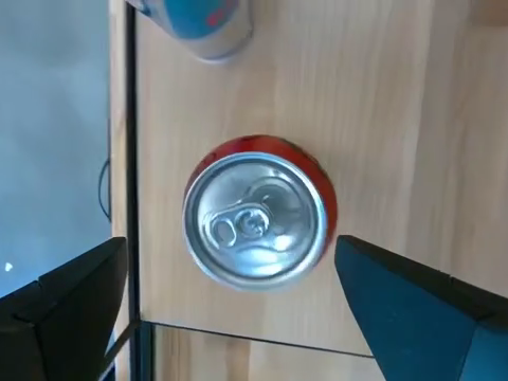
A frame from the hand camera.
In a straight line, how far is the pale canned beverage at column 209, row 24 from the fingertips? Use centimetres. The gap is 12.3 cm.
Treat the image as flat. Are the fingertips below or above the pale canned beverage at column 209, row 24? In the image, the fingertips are below the pale canned beverage at column 209, row 24.
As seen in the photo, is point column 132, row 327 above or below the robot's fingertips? Point column 132, row 327 appears below the robot's fingertips in the photo.
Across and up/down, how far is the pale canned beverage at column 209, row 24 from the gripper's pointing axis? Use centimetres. Move the gripper 0.8 cm to the left and 7.7 cm up.
